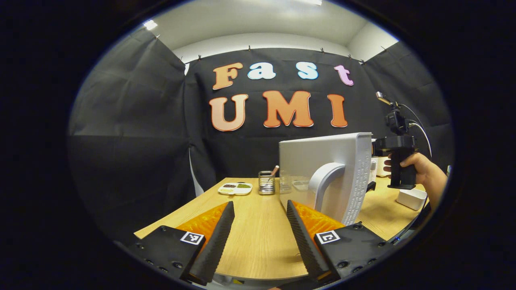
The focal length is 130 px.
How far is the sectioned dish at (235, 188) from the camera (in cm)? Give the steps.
Real span ≈ 16.7 cm
Edge pixels: (218, 188), (252, 188)
Span in pixels = 252 - 218 = 34 px
Distance from the camera = focal length * real span / span in pixels = 130 * 16.7 / 34 = 63.9 cm
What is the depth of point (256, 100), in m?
0.897
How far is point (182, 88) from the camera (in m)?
0.938
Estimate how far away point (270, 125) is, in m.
0.898
